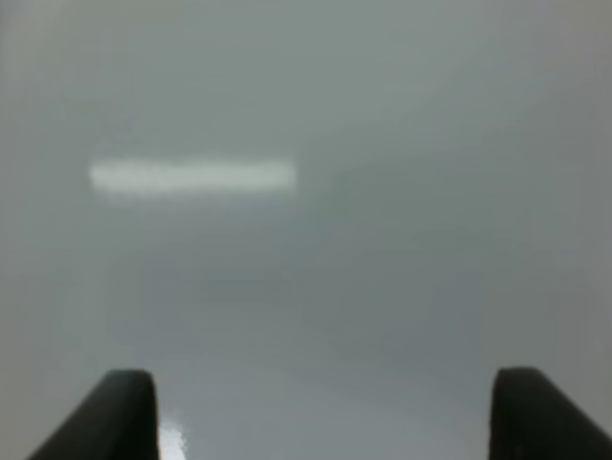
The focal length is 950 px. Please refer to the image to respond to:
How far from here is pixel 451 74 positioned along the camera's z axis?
269mm

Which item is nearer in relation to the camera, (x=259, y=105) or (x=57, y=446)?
(x=57, y=446)

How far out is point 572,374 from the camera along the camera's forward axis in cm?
28.2

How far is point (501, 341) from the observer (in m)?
0.278

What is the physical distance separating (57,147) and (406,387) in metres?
0.118

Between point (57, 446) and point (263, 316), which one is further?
point (263, 316)

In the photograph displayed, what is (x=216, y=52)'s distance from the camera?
258 mm

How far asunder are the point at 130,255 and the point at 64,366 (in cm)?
3.4

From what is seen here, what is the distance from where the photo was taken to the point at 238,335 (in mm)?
264

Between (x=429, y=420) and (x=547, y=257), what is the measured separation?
58 mm

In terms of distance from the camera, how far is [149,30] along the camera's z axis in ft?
0.834

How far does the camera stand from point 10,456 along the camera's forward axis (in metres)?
0.256

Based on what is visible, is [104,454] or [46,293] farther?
[46,293]

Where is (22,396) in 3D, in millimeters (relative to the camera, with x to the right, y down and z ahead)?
(-76, 44, 256)

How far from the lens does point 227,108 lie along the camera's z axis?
259 millimetres

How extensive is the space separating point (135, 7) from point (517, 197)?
0.120 metres

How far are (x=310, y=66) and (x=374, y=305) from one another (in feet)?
0.228

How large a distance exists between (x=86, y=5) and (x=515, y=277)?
0.142 metres

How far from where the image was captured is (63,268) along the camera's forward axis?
0.255 meters

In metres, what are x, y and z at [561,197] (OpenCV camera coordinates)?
(0.074, -0.009, 0.278)

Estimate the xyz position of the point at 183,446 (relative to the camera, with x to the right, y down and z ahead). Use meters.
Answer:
(-0.034, 0.060, 0.264)
